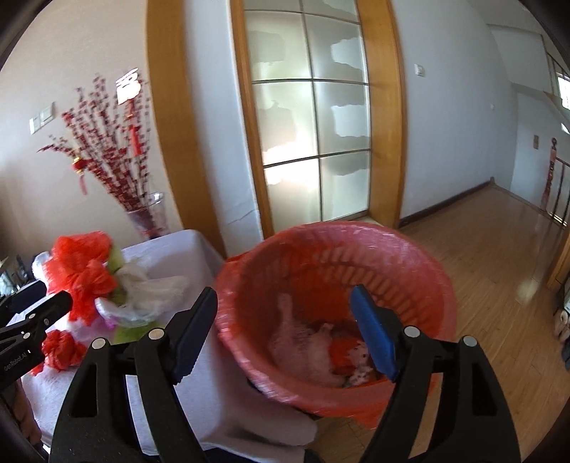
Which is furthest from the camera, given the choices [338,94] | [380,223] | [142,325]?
[380,223]

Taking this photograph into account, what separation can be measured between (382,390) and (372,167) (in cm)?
162.1

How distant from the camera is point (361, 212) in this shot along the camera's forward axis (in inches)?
67.61

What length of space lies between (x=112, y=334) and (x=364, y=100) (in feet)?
5.628

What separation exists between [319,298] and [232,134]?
2.451 ft

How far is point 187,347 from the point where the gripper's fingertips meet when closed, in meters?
0.070

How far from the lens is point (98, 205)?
71.9 centimetres

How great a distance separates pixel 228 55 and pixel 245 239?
0.870 metres

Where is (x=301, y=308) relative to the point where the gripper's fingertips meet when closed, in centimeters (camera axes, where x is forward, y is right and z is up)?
(26.1, 3.0, -10.7)

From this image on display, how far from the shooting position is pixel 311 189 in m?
1.447

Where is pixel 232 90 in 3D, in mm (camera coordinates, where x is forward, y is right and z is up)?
(749, -212, 579)

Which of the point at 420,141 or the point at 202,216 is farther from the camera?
the point at 420,141

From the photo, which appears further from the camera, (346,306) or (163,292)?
(346,306)

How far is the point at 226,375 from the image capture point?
0.556 feet

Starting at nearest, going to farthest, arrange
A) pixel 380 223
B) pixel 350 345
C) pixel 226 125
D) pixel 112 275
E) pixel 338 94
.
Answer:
pixel 112 275, pixel 350 345, pixel 226 125, pixel 338 94, pixel 380 223

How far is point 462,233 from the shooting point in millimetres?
1379

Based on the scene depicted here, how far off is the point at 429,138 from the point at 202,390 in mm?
1833

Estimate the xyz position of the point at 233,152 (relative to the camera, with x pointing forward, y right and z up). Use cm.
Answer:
(87.5, -21.6, 33.7)

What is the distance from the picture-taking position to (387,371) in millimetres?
62

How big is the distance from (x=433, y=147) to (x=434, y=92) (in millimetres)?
451

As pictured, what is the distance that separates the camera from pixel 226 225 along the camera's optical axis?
39.98 inches

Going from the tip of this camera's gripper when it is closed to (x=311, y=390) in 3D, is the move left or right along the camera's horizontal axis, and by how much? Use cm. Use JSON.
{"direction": "right", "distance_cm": 2.0}

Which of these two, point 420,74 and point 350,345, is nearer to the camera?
point 350,345

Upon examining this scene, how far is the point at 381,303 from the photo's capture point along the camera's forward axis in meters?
0.354

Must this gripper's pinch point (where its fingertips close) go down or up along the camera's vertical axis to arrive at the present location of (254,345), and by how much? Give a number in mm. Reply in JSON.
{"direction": "down", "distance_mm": 75}

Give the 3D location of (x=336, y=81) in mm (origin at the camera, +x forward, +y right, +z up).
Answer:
(1152, 335, 971)

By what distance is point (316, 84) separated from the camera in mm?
1124
